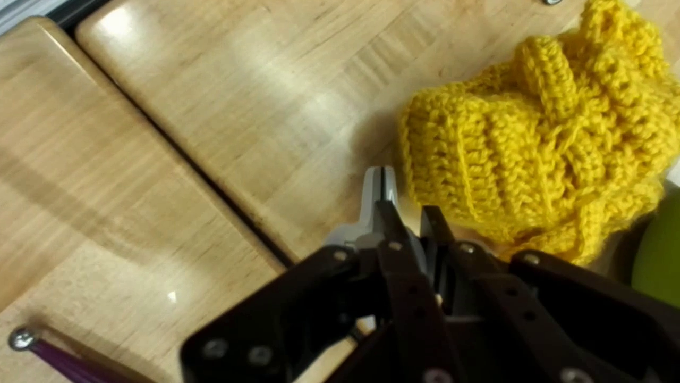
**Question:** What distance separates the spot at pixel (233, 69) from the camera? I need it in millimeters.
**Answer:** Maybe 210 millimeters.

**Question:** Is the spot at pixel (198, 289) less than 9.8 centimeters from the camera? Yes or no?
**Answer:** no

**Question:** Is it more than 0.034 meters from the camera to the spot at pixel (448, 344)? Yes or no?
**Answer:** yes

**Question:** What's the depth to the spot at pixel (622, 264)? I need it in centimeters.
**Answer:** It's roughly 26.6 centimeters from the lens.

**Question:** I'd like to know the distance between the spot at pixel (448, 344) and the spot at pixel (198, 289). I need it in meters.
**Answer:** Estimated: 0.160 meters.

